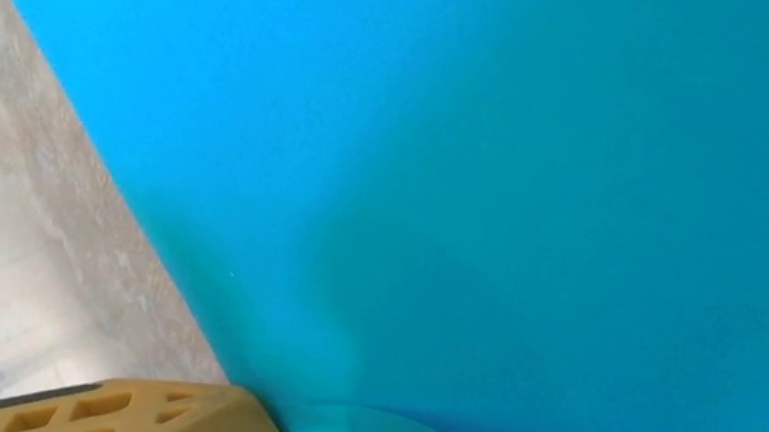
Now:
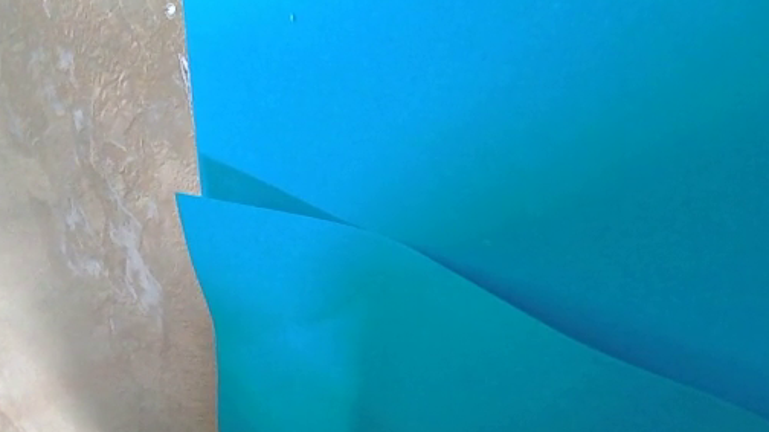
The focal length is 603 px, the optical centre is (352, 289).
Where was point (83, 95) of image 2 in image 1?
[141, 283]
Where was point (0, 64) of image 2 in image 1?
[80, 271]
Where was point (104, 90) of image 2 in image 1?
[154, 276]
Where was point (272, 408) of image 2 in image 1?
out of view
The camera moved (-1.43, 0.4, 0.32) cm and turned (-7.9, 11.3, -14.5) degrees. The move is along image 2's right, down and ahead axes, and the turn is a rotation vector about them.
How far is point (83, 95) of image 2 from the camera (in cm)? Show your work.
In image 1: (141, 283)
Lens distortion: small
Corrected for the turn = (141, 283) rotated by (7.9, -11.3, 14.5) degrees = (12, 120)
Disparity in x = 12 − 83 = -71 px
Pixels from centre = 12 − 352 = -340 px
Depth = (focal length × move right − pixels from centre × move ahead) ÷ disparity = (603 × (-1.43) − (-340) × 0.32) ÷ (-71) = (-862.29 − (-108.8)) ÷ (-71) = -753.49 ÷ (-71) = 10.6 cm
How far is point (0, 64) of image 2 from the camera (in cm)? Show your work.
In image 1: (80, 271)
Lens distortion: small
Corrected for the turn = (80, 271) rotated by (7.9, -11.3, 14.5) degrees = (-60, 86)
Disparity in x = -60 − 0 = -60 px
Pixels from centre = -60 − 352 = -412 px
Depth = (focal length × move right − pixels from centre × move ahead) ÷ disparity = (603 × (-1.43) − (-412) × 0.32) ÷ (-60) = (-862.29 − (-131.84)) ÷ (-60) = -730.45 ÷ (-60) = 12.2 cm
